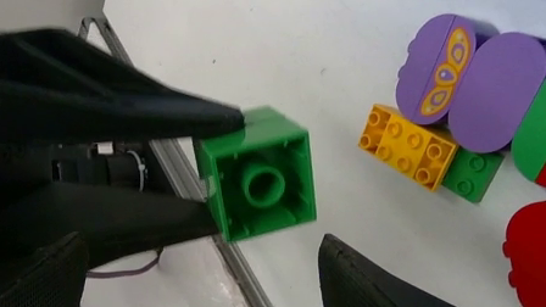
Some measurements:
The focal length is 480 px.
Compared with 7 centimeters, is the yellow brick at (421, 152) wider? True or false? false
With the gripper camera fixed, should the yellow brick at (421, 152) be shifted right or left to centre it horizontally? left
